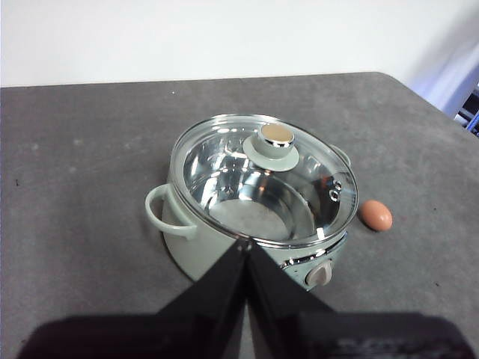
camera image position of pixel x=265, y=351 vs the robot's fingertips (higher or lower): lower
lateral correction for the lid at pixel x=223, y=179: left
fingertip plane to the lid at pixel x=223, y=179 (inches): 15
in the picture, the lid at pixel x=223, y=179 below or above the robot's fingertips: above
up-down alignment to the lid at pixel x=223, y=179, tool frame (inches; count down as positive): 4
